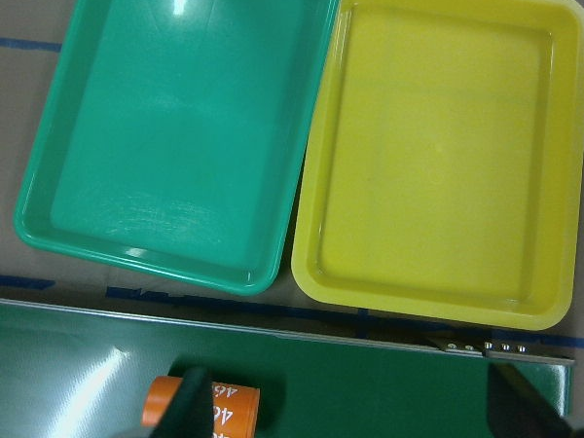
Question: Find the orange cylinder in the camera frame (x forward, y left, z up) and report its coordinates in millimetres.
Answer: (337, 57, -142)

